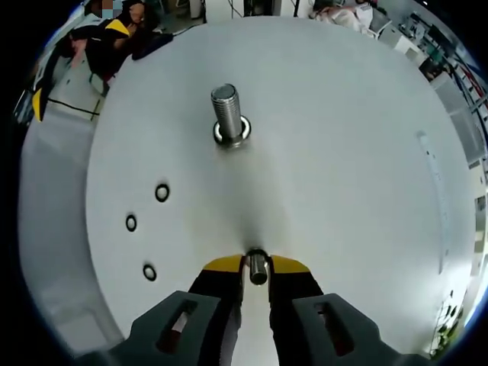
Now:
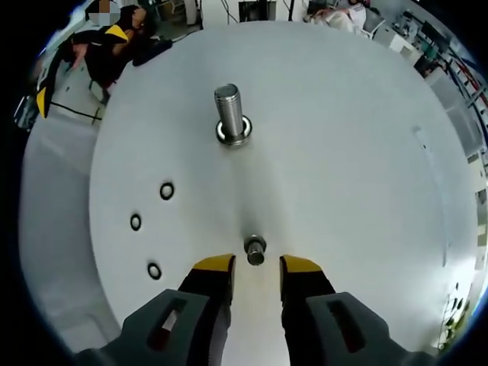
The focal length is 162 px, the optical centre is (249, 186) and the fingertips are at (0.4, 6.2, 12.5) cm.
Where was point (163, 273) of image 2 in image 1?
[158, 275]
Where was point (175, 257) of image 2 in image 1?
[172, 259]
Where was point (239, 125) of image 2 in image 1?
[237, 127]
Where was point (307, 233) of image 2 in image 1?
[308, 238]
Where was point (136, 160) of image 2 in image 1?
[133, 159]
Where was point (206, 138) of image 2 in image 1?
[203, 139]
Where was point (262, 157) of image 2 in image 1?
[261, 159]
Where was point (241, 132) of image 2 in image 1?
[239, 134]
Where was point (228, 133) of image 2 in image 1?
[226, 135]
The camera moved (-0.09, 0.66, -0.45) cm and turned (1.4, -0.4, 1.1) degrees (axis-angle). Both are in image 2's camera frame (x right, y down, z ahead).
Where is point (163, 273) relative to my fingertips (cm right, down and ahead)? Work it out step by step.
Same point in image 1: (158, 275)
Lens distortion: too large to triangulate
Depth ≈ 12.8 cm
Right of the camera ≈ -8.6 cm
Down from the camera ≈ 8.8 cm
Offset = (right, down, depth) − fingertips = (-8.6, 8.8, 12.8) − (0.4, 6.2, 12.5) = (-9.0, 2.6, 0.3) cm
Between the fingers? no
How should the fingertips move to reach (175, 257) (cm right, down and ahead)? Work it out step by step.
Same point in image 1: (172, 259)
Lens distortion: too large to triangulate
Depth ≈ 13.3 cm
Right of the camera ≈ -7.0 cm
Down from the camera ≈ 6.8 cm
Offset = (right, down, depth) − fingertips = (-7.0, 6.8, 13.3) − (0.4, 6.2, 12.5) = (-7.4, 0.6, 0.8) cm
Between the fingers? no
